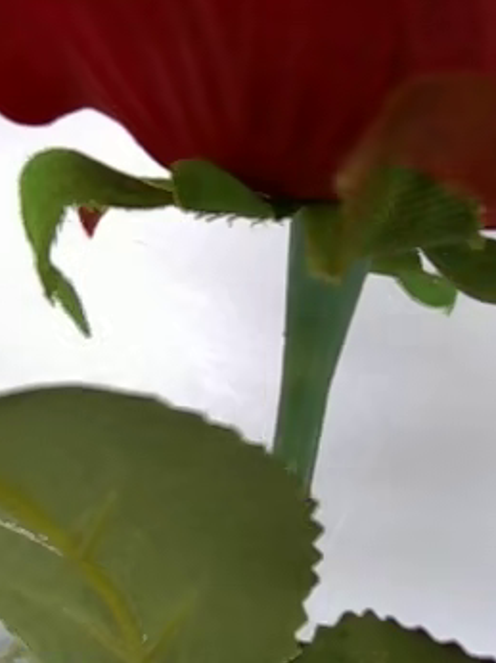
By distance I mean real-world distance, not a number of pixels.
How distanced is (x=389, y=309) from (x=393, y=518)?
8.2 cm

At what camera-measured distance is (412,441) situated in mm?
246

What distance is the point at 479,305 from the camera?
0.221 meters

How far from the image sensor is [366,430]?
0.246m

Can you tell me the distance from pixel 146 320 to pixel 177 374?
0.069ft

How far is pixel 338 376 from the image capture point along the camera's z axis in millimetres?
238

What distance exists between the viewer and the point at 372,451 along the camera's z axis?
0.250 meters

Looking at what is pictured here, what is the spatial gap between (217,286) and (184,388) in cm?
3.9

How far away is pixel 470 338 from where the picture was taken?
226mm

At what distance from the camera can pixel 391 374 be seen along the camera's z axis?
0.235 meters

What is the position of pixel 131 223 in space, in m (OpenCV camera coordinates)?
(-0.034, -0.031, 0.223)

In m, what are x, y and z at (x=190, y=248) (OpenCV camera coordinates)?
(-0.017, -0.024, 0.223)

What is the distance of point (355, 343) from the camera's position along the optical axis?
0.231m

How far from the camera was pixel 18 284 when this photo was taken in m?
0.237

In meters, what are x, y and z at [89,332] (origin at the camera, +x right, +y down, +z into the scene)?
(-0.051, 0.001, 0.242)
